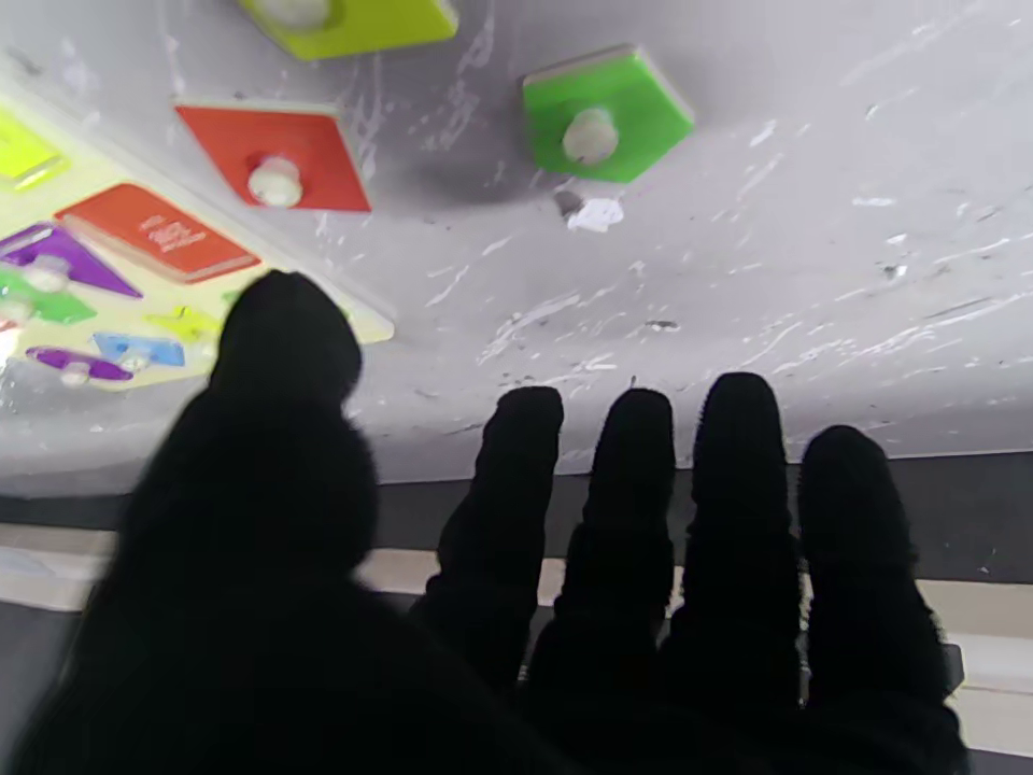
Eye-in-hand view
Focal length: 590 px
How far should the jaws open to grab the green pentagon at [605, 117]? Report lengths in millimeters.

39 mm

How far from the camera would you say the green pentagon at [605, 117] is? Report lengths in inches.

5.6 in

